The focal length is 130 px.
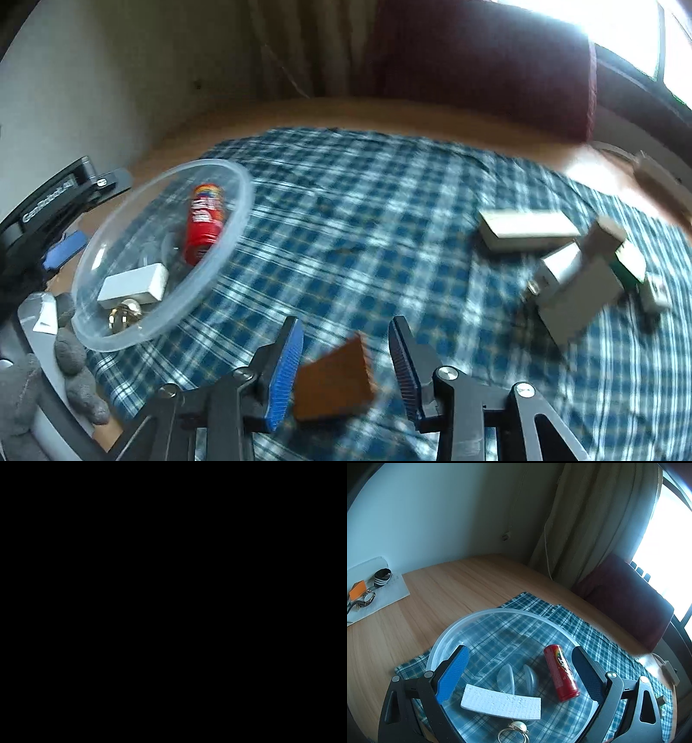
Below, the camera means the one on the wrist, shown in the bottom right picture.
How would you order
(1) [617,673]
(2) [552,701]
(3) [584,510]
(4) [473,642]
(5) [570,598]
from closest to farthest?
(2) [552,701], (4) [473,642], (1) [617,673], (5) [570,598], (3) [584,510]

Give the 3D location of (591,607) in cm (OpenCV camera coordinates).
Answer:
(27.5, -0.5, 45.2)

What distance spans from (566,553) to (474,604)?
576 mm

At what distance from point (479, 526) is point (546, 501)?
16.37 inches

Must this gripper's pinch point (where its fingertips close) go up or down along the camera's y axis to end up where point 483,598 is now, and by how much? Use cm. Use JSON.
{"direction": "up", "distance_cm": 5.5}

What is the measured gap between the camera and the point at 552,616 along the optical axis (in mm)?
305

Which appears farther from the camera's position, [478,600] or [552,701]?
[478,600]

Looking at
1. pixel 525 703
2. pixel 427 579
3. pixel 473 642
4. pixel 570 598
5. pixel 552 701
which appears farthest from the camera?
pixel 570 598

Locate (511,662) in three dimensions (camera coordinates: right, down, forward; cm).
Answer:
(-1.1, 7.8, 17.9)

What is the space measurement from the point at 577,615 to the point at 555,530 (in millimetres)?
482

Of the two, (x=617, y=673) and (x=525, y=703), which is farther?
(x=617, y=673)

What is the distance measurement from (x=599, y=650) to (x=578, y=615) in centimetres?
12.2

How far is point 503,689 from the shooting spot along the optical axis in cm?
14.1

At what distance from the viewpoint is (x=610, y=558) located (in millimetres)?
461

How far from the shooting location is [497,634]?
0.213 metres

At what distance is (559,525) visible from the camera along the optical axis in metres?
0.556

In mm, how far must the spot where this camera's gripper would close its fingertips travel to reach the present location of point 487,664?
69

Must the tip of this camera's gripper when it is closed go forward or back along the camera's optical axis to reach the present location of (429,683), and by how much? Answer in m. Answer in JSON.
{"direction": "back", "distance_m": 0.076}

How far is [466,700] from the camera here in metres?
0.107

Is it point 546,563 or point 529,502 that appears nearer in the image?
point 529,502

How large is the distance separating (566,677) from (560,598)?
0.938ft

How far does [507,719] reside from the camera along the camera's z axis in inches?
4.37

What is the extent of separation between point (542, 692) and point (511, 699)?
5.3 cm

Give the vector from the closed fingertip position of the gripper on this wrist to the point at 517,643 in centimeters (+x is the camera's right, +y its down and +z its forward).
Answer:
(-0.3, 2.3, 8.1)

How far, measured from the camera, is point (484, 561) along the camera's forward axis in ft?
1.470

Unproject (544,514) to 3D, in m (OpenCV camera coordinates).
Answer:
(0.140, -0.513, 0.584)

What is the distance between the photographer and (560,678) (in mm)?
153
